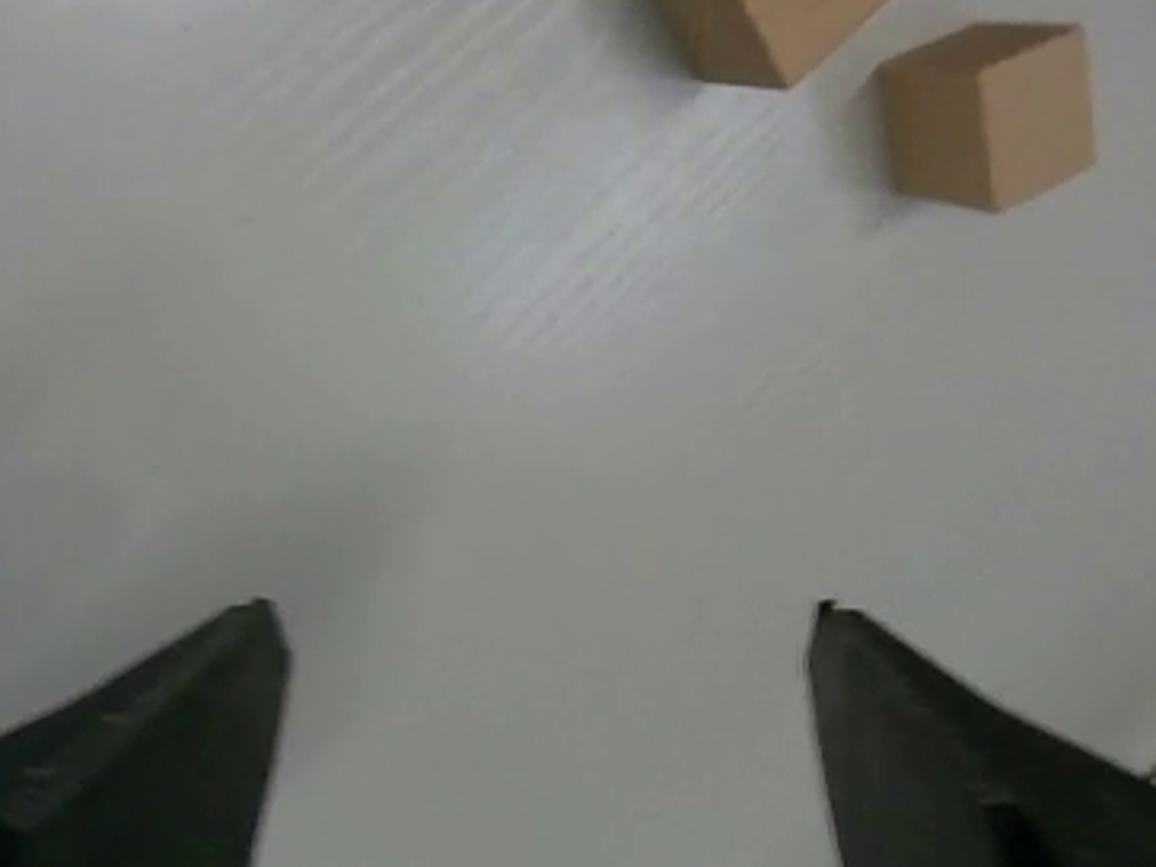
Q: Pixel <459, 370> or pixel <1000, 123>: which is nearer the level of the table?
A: pixel <459, 370>
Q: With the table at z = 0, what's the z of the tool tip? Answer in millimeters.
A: 97
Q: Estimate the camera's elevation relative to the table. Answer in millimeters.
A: 218
